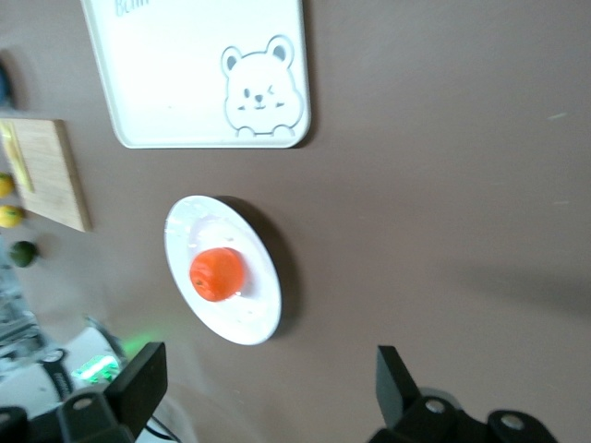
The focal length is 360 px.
the spot at (133,225) vs the spot at (456,338) depth delta: 313 millimeters.
the spot at (189,337) range from camera: 678 millimeters.
the spot at (565,323) depth estimate: 291 millimeters.
